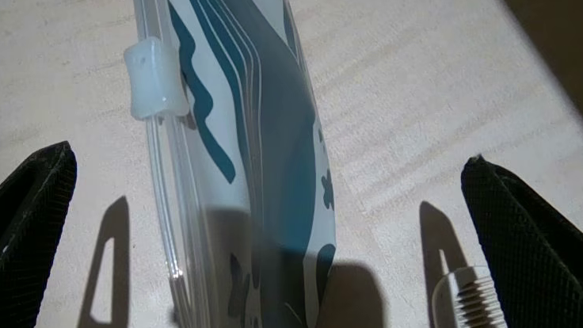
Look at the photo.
Looking at this photo, would you say pixel (559, 265) is nearer to the camera than the bag @ (265, 155)? Return a boolean.

true

Estimate depth: pixel (245, 286). No need to be exact.

Its depth is about 4 inches.

Determine whether pixel (253, 223) is positioned at a distance of less than 6 inches from the camera. Return a boolean.

true

I want to know how far pixel (408, 208) is from the camera. No need to be exact.

Maybe 7 inches.

